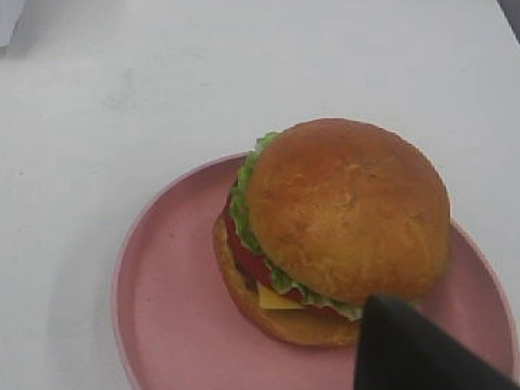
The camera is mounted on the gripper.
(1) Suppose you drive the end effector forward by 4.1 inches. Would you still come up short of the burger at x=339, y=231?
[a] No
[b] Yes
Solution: b
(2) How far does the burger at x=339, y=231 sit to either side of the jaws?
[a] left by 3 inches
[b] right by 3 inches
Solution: b
